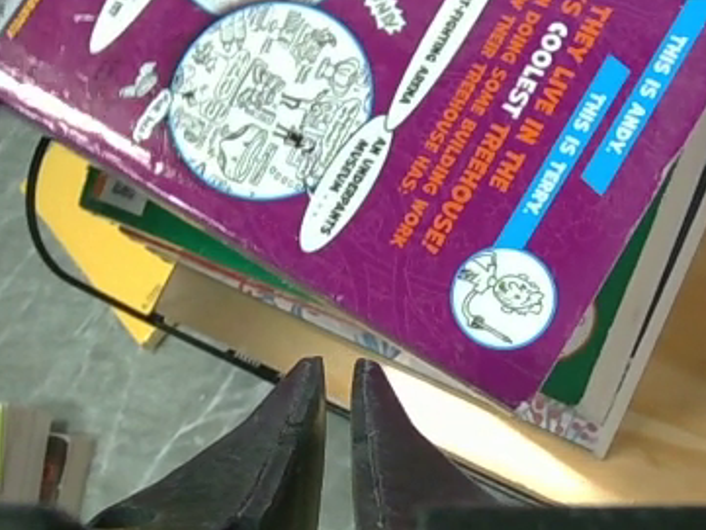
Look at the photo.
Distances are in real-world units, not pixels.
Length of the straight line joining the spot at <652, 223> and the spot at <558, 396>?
about 49 millimeters

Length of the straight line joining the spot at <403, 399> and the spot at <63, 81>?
about 136 millimeters

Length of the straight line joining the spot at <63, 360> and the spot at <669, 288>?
about 474 millimeters

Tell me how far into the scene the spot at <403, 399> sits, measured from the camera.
about 117 millimeters

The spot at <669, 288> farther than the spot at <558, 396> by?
about 43 millimeters

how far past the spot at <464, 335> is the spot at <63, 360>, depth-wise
about 409 millimeters

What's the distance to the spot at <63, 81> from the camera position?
about 201 millimeters

